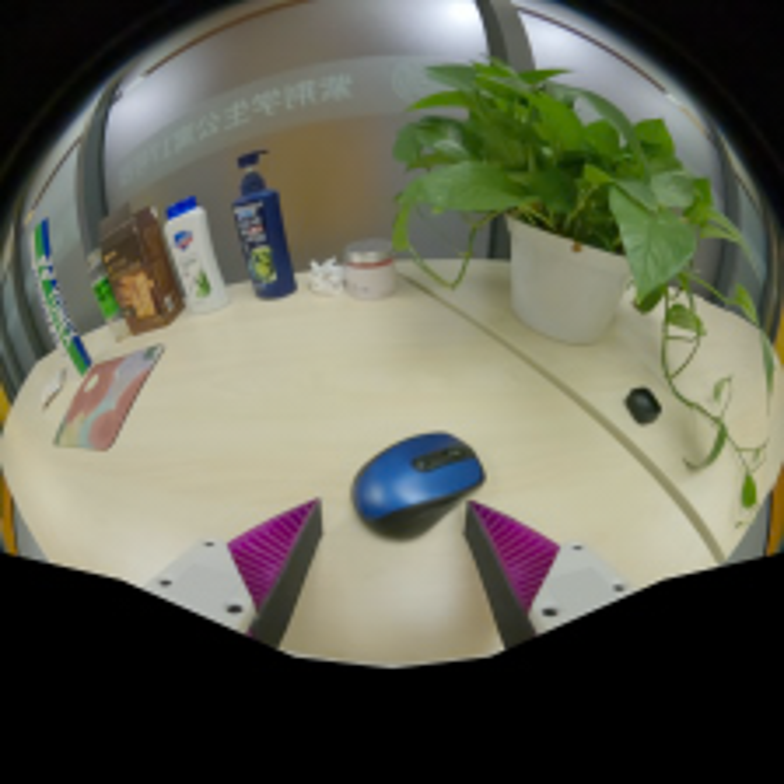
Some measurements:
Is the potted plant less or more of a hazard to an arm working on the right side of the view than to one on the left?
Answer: more
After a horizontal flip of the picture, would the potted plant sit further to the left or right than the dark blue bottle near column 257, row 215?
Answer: left
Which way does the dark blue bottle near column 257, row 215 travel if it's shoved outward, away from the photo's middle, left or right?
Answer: left
